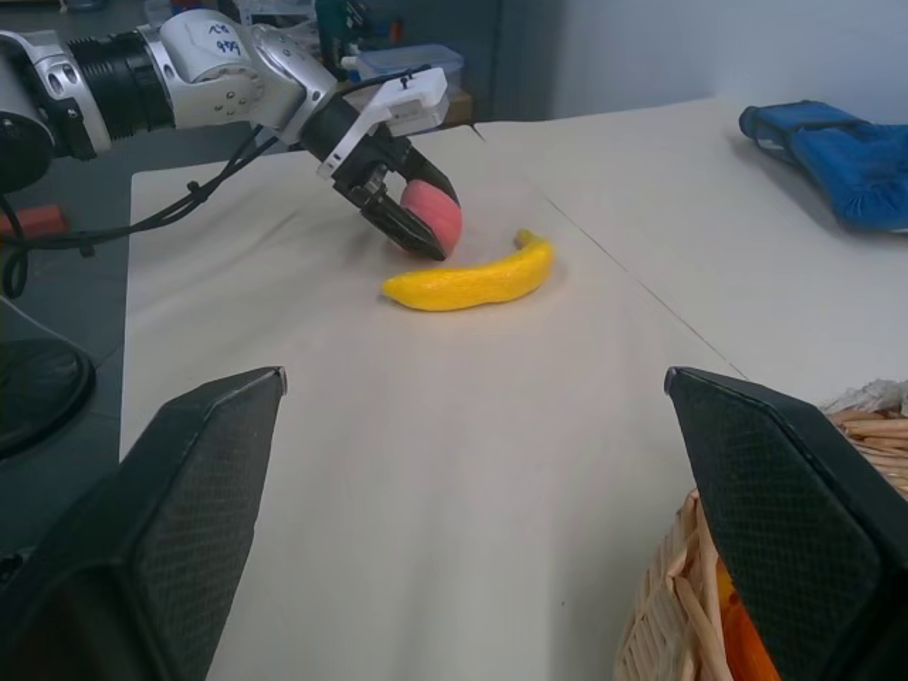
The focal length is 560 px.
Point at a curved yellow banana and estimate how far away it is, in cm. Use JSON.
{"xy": [440, 290], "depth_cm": 40.2}
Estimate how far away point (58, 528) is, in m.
0.056
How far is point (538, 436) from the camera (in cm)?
32.7
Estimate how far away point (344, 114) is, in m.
0.395
